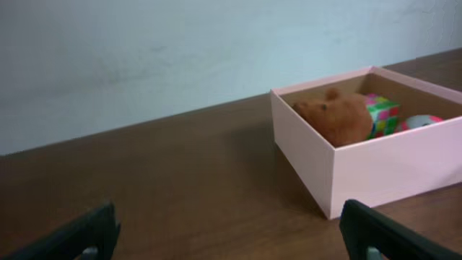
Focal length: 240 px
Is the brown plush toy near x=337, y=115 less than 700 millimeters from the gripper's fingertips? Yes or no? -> Yes.
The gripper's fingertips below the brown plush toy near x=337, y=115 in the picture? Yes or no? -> Yes.
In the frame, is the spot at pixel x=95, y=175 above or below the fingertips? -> Above.
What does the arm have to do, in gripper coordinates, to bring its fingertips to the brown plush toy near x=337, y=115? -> Right 153 millimeters, down 57 millimeters and forward 241 millimeters.
